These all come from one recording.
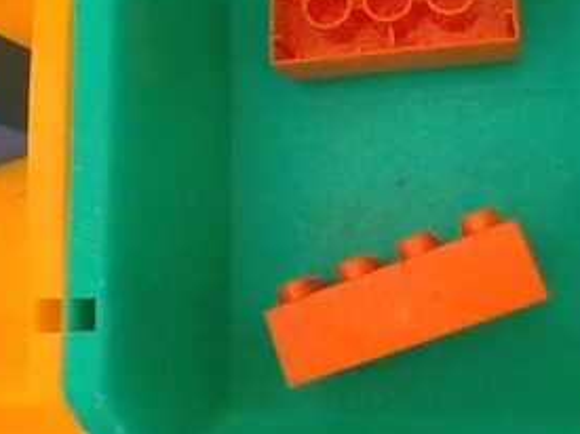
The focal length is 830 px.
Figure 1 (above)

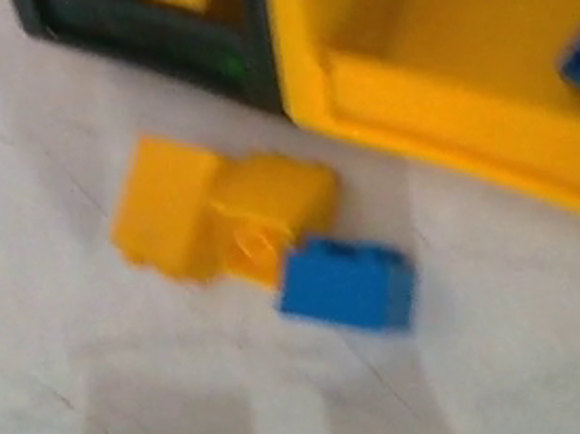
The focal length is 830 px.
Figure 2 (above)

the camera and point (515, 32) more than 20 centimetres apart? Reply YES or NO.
YES
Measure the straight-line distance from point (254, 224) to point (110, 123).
9.3 centimetres
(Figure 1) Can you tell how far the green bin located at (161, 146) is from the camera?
19.5 centimetres
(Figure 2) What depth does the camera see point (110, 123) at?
31.9 centimetres
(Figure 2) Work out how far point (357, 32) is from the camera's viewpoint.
24.6 centimetres
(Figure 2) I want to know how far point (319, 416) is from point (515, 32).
13.3 centimetres
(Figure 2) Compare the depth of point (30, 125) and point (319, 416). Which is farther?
Point (30, 125)
